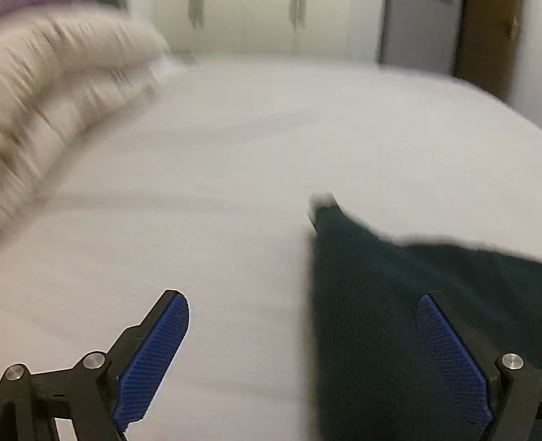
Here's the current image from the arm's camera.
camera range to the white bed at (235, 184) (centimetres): 37.9
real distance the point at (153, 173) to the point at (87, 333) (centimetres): 26.2
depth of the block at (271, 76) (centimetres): not in frame
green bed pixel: no green bed visible
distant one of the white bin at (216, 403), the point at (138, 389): no white bin in view
